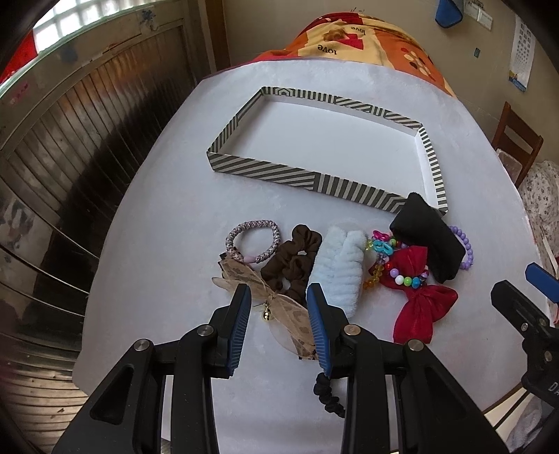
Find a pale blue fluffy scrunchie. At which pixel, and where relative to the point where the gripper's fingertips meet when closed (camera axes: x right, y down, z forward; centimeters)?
(341, 269), offset (5.4, -0.4, 4.9)

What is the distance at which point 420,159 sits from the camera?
30.7cm

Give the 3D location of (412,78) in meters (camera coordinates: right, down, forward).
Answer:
(0.353, -0.414, 0.371)

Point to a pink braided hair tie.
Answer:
[252,241]

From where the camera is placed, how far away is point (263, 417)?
0.491 ft

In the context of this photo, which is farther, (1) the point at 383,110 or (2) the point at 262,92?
(2) the point at 262,92

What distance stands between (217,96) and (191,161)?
22.1 cm

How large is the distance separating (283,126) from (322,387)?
37.2 centimetres

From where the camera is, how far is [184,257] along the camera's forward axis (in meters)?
0.229

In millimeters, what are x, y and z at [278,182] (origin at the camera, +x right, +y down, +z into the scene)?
(-2, -67, 273)

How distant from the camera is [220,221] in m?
0.249

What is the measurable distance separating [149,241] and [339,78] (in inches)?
19.63

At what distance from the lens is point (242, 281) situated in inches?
7.52

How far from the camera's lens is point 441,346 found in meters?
0.171

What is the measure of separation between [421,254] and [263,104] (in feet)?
1.247

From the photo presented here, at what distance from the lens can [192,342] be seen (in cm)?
6.8

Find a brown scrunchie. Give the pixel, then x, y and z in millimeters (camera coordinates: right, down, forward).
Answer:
(293, 258), at (14, 23, 200)

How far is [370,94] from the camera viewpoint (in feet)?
1.229

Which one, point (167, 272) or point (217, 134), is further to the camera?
point (217, 134)

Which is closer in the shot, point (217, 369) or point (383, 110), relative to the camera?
point (217, 369)

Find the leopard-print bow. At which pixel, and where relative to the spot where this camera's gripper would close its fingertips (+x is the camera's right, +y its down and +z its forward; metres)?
(280, 307), offset (0.001, 0.029, 0.048)
